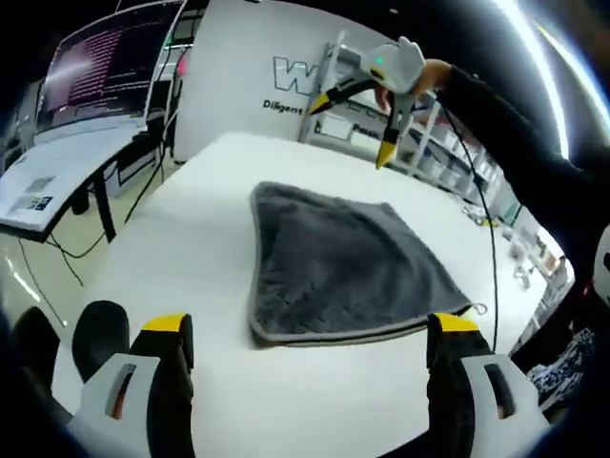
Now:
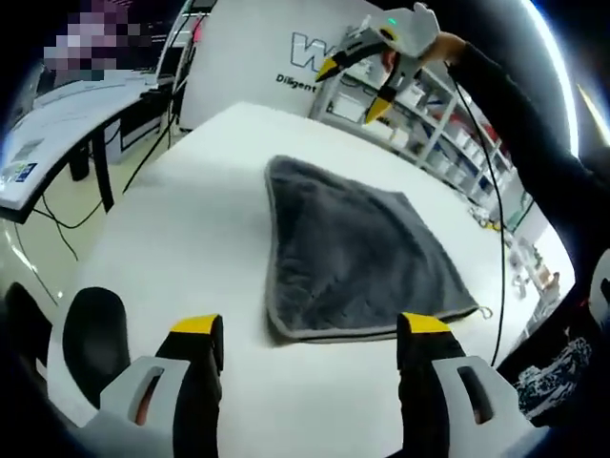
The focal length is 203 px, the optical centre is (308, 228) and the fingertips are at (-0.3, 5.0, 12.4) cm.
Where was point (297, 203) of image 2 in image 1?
[279, 224]
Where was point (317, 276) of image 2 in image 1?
[293, 285]
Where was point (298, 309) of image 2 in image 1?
[272, 314]
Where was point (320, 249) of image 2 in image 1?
[299, 263]
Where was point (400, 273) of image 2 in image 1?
[383, 279]
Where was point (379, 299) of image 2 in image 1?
[359, 304]
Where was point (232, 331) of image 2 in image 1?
[215, 336]
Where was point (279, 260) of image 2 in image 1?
[261, 274]
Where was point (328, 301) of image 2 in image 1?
[305, 308]
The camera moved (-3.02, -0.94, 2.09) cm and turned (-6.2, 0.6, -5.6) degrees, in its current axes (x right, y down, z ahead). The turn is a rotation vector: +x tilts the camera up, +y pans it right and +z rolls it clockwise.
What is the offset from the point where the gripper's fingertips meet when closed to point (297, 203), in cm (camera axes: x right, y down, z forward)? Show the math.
Same point in image 1: (279, 224)
Lens distortion: small
Without the rotation = (279, 224) rotated by (6.2, -0.6, 5.6) degrees = (278, 199)
Disparity in x = 278 - 297 = -19 px
Pixels from centre = 278 - 308 = -30 px
Depth = (focal length * move right - pixels from centre * move ahead) / disparity = (203 * (-3.02) - (-30) * 2.09) / (-19) = (-613.06 - (-62.7)) / (-19) = -550.36 / (-19) = 29.0 cm
Right of the camera = (x - centre x) * depth / focal length = (297 - 308) * 29.0 / 203 = -1.6 cm
Down from the camera = (y - centre y) * depth / focal length = (203 - 228) * 29.0 / 203 = -3.6 cm
From the fingertips = (right, down, depth) - fingertips = (-1.6, -3.6, 29.0) - (-0.3, 5.0, 12.4) = (-1.3, -8.6, 16.6) cm
Between the fingers? no
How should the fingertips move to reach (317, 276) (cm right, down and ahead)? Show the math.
Same point in image 1: (293, 285)
Lens distortion: small
Without the rotation = (293, 285) rotated by (6.2, -0.6, 5.6) degrees = (287, 260)
Disparity in x = 287 - 317 = -30 px
Pixels from centre = 287 - 308 = -21 px
Depth = (focal length * move right - pixels from centre * move ahead) / disparity = (203 * (-3.02) - (-21) * 2.09) / (-30) = (-613.06 - (-43.89)) / (-30) = -569.17 / (-30) = 19.0 cm
Right of the camera = (x - centre x) * depth / focal length = (317 - 308) * 19.0 / 203 = 0.8 cm
Down from the camera = (y - centre y) * depth / focal length = (276 - 228) * 19.0 / 203 = 4.5 cm
From the fingertips = (right, down, depth) - fingertips = (0.8, 4.5, 19.0) - (-0.3, 5.0, 12.4) = (1.1, -0.5, 6.6) cm
Between the fingers? no
